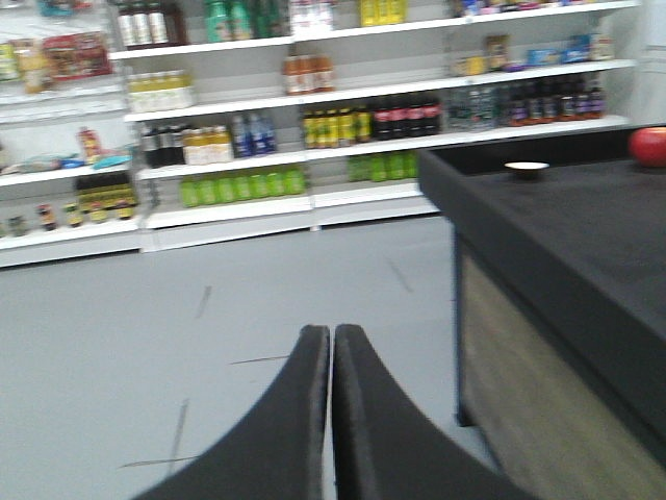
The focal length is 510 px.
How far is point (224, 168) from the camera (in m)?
2.771
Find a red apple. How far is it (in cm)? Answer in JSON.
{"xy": [646, 141], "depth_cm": 113.0}
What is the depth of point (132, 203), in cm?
295.5
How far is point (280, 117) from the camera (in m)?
3.042
